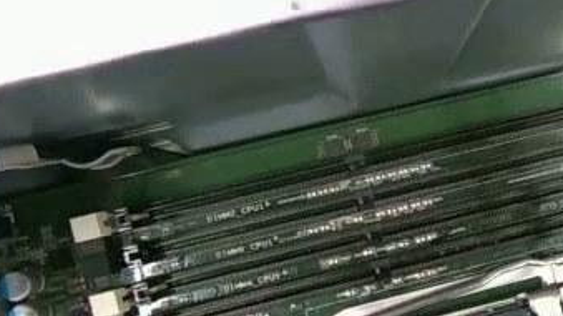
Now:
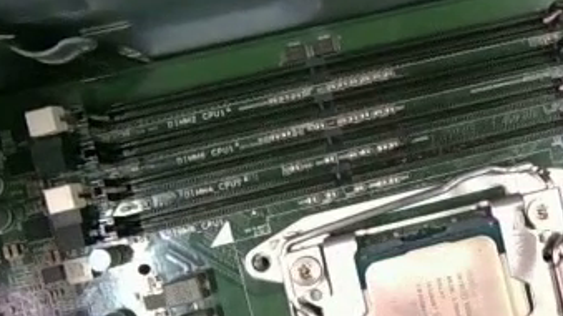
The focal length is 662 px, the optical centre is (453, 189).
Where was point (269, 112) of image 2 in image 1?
[308, 206]
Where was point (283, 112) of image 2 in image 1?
[321, 206]
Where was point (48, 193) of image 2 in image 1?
[93, 298]
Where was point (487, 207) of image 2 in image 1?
[525, 299]
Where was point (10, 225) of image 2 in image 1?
out of view
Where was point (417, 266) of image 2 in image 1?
out of view
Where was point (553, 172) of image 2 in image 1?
out of view
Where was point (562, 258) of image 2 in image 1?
out of view
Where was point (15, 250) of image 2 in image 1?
out of view
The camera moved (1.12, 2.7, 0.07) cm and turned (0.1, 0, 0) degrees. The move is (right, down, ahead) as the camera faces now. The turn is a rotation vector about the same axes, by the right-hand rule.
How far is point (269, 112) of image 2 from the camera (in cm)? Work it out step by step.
Same point in image 1: (308, 206)
Lens distortion: small
Without the rotation = (308, 206) rotated by (-0.1, 0, 0) degrees = (308, 207)
Shift in y = 207 - 112 = 95 px
Pixels from centre = 207 - 189 = 18 px
Depth = (focal length · move down - pixels from centre · move ahead) / shift = (662 · 2.7 - 18 · 0.07) / 95 = (1787.4 - 1.26) / 95 = 1786.14 / 95 = 18.8 cm
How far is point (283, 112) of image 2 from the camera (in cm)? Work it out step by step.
Same point in image 1: (321, 206)
Lens distortion: small
Without the rotation = (321, 206) rotated by (-0.1, 0, 0) degrees = (321, 207)
Shift in y = 207 - 112 = 95 px
Pixels from centre = 207 - 189 = 18 px
Depth = (focal length · move down - pixels from centre · move ahead) / shift = (662 · 2.7 - 18 · 0.07) / 95 = (1787.4 - 1.26) / 95 = 1786.14 / 95 = 18.8 cm
